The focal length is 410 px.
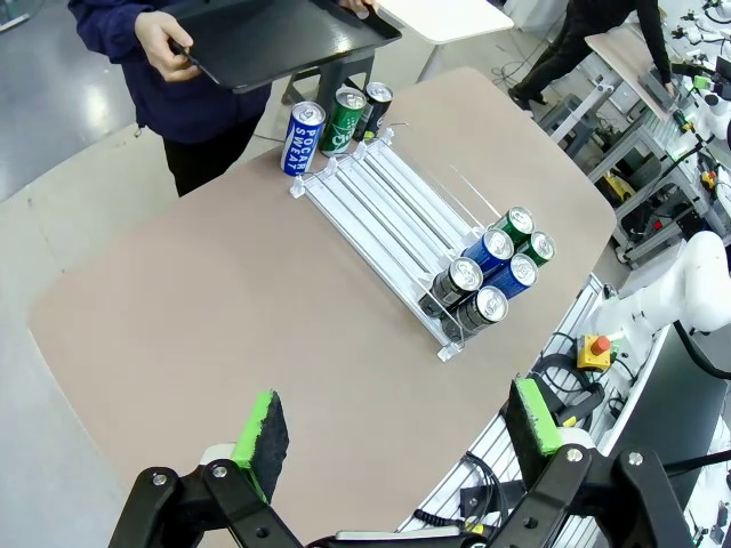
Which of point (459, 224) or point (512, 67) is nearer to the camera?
point (459, 224)

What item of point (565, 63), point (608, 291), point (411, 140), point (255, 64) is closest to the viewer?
point (255, 64)

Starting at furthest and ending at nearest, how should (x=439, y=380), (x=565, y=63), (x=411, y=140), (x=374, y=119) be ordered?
(x=565, y=63), (x=411, y=140), (x=374, y=119), (x=439, y=380)

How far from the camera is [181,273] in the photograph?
1.863ft

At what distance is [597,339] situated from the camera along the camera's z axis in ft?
2.760

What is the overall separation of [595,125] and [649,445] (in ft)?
6.735

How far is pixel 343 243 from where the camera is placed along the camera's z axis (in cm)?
66.9

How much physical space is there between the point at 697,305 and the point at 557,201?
409mm

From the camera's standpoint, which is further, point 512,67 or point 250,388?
point 512,67

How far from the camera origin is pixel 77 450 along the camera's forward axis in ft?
3.542

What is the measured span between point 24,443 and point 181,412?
1152mm

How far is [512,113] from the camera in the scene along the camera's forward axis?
38.88 inches

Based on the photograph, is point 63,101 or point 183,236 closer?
point 183,236

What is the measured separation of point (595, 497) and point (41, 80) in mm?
2645

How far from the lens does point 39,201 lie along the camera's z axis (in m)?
1.353

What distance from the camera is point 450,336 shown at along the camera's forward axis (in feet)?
2.117

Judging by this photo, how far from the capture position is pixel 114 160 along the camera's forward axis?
5.069 feet

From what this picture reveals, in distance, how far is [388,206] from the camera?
722mm

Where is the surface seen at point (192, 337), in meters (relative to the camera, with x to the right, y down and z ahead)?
(-0.239, 0.081, 0.538)

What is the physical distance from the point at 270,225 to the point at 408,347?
0.290 metres

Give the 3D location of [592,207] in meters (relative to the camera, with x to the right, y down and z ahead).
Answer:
(0.584, -0.185, 0.938)

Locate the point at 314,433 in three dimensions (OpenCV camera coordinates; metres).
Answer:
(-0.068, 0.211, 0.538)

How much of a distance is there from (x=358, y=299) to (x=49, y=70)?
2365 mm
